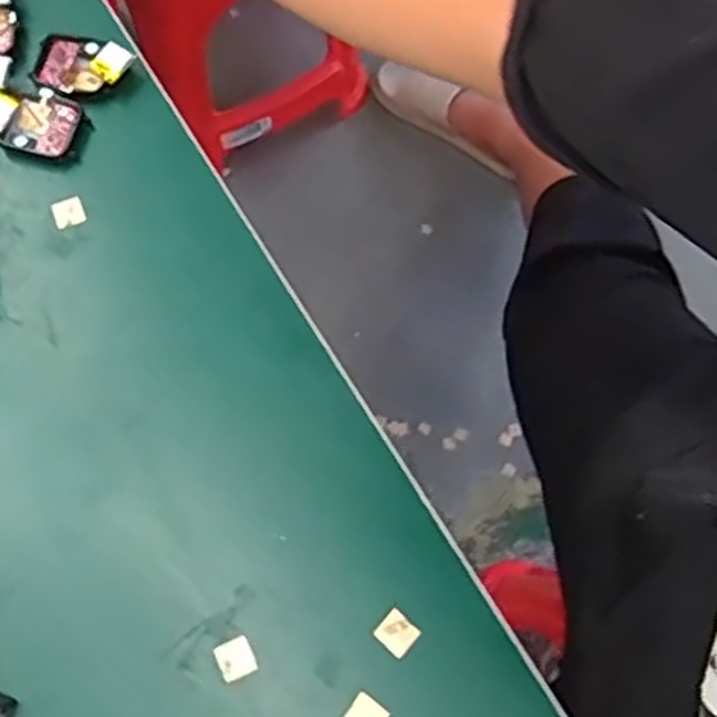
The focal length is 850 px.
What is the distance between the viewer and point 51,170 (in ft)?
1.470

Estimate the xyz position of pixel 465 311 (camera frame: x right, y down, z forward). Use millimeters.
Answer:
(152, -72, 1272)

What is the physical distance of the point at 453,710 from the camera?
1.310 feet

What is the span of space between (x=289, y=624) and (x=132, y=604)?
74 millimetres

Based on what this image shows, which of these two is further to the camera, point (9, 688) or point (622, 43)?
point (9, 688)

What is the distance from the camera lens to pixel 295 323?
1.456 ft

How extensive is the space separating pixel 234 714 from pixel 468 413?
846mm

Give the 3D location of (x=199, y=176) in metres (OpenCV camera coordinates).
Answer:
(-0.088, -0.101, 0.458)

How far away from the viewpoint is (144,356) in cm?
43.1

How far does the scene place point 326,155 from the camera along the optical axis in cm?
123.6

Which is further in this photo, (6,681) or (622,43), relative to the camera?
(6,681)

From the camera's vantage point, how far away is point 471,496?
3.852 ft

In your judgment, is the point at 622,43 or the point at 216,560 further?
the point at 216,560

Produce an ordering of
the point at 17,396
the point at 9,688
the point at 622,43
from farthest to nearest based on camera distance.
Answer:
the point at 17,396 → the point at 9,688 → the point at 622,43

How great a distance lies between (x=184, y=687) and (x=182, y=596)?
0.126 feet

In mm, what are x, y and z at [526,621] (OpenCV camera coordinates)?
(167, 265, 921)

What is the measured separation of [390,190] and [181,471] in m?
0.899

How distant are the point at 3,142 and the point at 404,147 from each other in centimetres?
85.1

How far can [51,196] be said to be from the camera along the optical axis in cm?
44.7

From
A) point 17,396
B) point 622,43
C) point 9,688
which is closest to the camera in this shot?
point 622,43

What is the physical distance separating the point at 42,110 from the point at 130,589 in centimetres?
26.0

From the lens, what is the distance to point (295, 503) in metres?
0.417

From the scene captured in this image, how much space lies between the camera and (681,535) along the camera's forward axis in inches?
18.44
